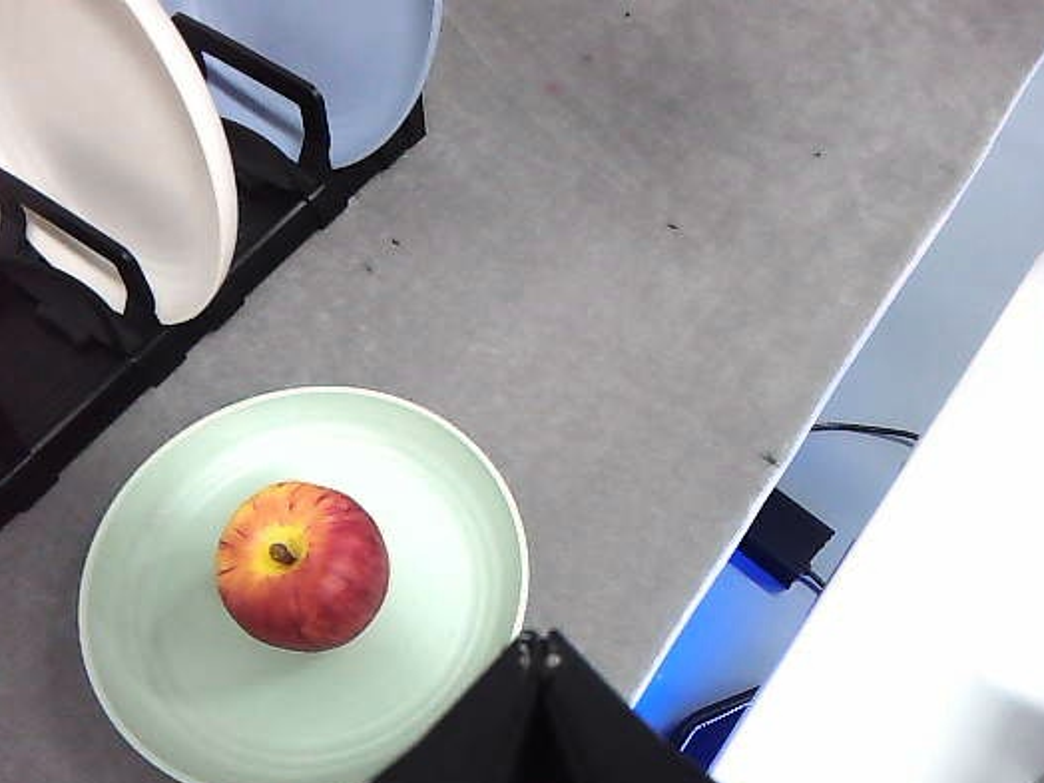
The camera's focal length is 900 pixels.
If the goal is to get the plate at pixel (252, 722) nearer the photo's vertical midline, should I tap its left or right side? Left.
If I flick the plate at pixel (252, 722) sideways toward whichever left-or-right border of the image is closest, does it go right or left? Left.
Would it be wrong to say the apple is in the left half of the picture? No.
